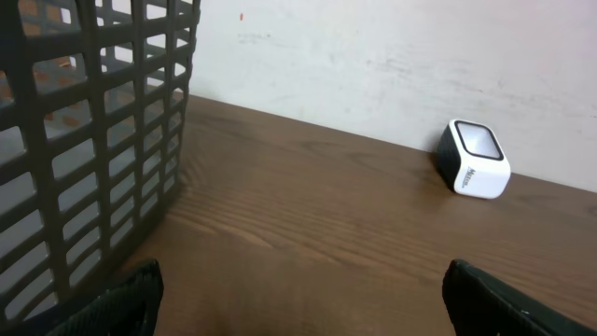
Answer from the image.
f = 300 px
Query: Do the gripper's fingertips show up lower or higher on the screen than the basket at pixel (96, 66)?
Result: lower
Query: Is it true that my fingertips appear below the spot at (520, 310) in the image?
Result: no
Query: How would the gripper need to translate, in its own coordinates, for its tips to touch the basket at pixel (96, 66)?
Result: 0.101m to the left, 0.052m up, 0.085m forward
